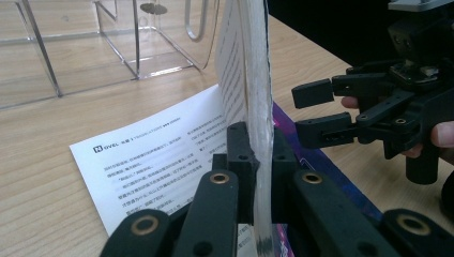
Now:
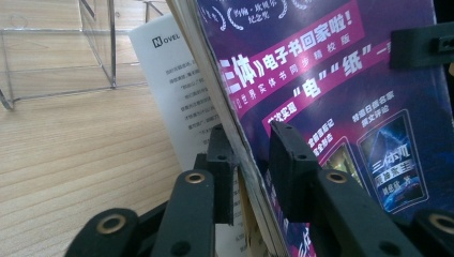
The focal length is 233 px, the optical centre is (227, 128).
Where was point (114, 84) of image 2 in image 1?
[59, 92]
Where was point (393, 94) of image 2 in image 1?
moved
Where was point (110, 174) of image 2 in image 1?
[49, 187]
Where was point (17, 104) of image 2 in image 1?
out of view
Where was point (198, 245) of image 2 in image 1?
on the gripper
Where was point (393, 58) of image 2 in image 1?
moved
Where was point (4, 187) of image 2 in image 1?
out of view
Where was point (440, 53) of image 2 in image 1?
moved
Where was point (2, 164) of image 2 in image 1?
out of view
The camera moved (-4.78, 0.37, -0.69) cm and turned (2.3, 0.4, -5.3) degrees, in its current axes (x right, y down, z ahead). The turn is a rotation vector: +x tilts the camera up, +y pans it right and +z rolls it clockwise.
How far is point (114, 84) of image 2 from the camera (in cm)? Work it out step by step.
In image 1: (59, 92)
Lens distortion: small
Without the rotation = (59, 92) rotated by (-2.3, -0.4, 5.3) degrees = (61, 86)
Parallax in x = 61 − 114 = -53 px
Pixels from centre = 61 − 227 = -166 px
Depth = (focal length × move right − pixels from centre × move ahead) / parallax = (233 × (-4.78) − (-166) × (-0.69)) / (-53) = (-1113.74 − 114.54) / (-53) = -1228.28 / (-53) = 23.2 cm
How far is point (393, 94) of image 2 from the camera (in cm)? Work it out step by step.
In image 1: it moved, so can't triangulate
Depth ≈ 15.6 cm
